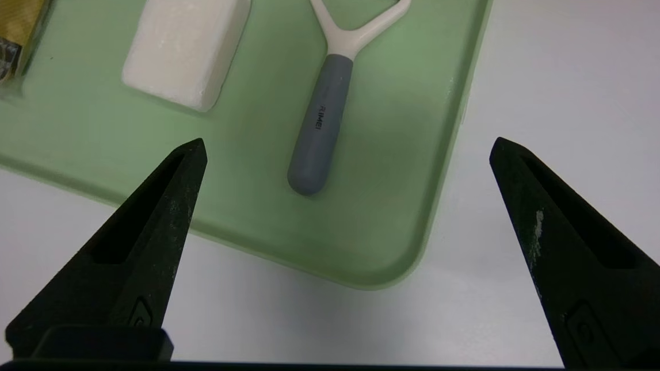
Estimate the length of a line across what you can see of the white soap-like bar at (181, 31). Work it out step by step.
Physical size ≈ 6.2 cm
Edge pixels: (140, 17), (235, 51)
Size in the image = √((235 - 140)² + (51 - 17)²) = 101 px
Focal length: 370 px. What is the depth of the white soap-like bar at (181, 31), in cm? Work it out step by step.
Distance from the camera = focal length × physical size / size in the image = 370 × 6.2 / 101 = 22.7 cm
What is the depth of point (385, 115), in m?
0.230
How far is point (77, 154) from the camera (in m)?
0.265
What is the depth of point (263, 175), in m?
0.240
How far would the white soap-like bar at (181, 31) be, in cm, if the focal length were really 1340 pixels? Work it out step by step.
Distance from the camera = focal length × physical size / size in the image = 1340 × 6.2 / 101 = 82.3 cm
